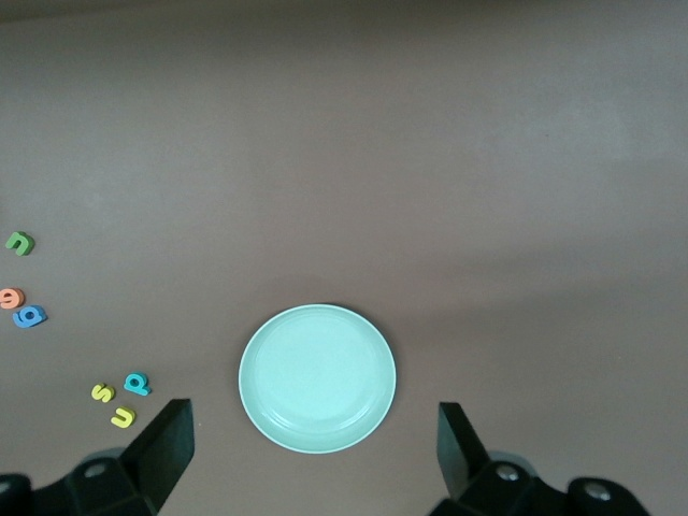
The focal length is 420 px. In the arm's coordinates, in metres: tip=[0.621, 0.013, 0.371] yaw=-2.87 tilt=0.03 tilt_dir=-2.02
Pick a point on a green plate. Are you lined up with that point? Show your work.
Green plate: at (317, 376)
Where the gripper would land: (328, 280)
Gap right in the image ≈ -0.018 m
Gap up in the image ≈ -0.127 m
Image right, in the arm's axes = (cos(yaw), sin(yaw)) = (cos(-2.87), sin(-2.87)) = (-0.963, -0.268)
Image up, in the arm's axes = (-sin(yaw), cos(yaw)) = (0.268, -0.963)
Move = gap right × image right + gap up × image up = -0.018 × (-0.963, -0.268) + (-0.127) × (0.268, -0.963) = (-0.017, 0.127) m
Target = tip + move = (0.621, 0.013) + (-0.017, 0.127) = (0.604, 0.140) m
Distance to move = √((-0.017)² + 0.127²) = 0.128 m
Lined up (within 0.02 m)? 0.128 ≥ 0.02, so no
